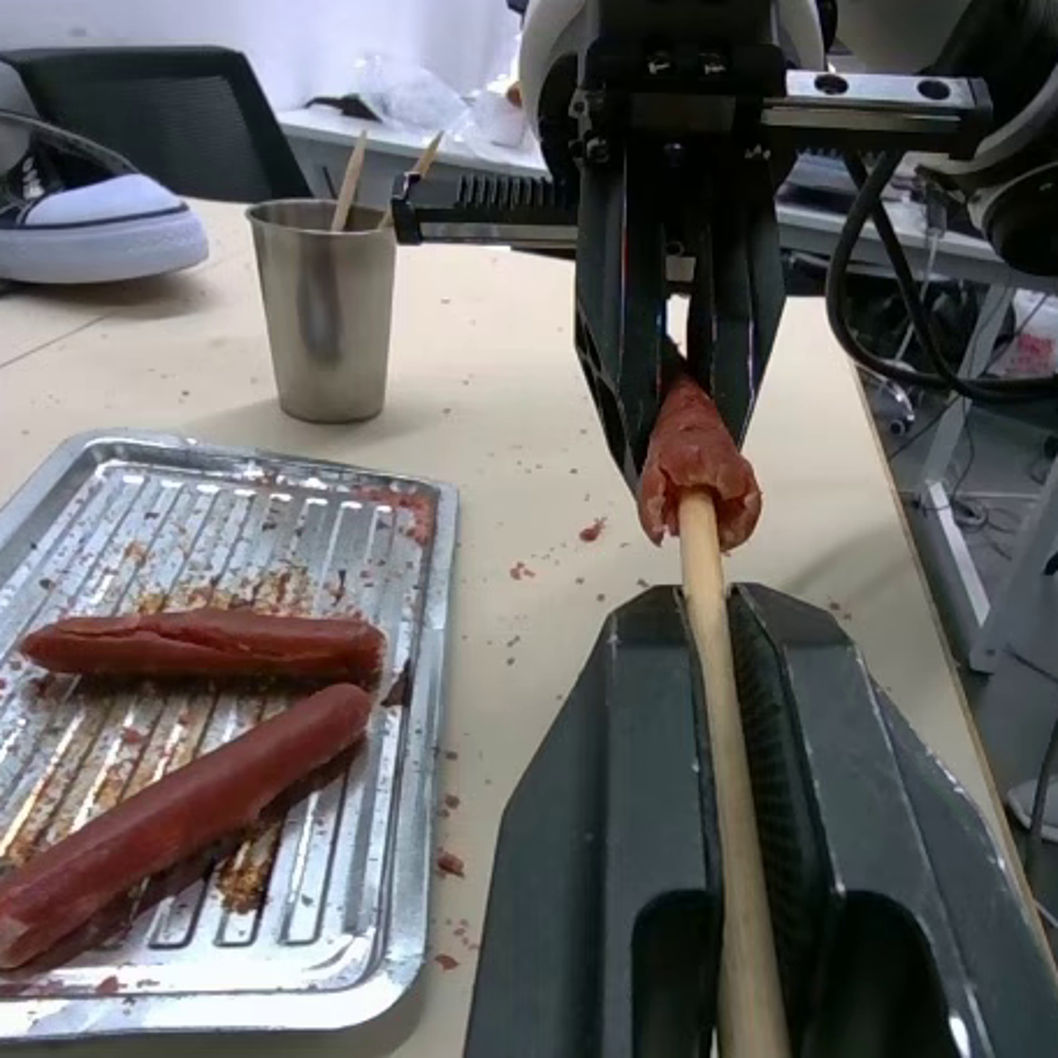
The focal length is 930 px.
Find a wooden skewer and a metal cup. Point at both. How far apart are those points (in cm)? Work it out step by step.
Wooden skewer: pixel (734, 766), depth ≈ 7.8 cm
Metal cup: pixel (325, 305), depth ≈ 39.7 cm
Difference across the image ≈ 19.2 cm
Depth difference = 39.7 − 7.8 = 31.9 cm
Total distance = √(difference across the image² + depth difference²) = √(19.2² + 31.9²) = 37.2 cm
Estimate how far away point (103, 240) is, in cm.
50.5
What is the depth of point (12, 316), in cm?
48.5
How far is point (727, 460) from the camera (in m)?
0.124
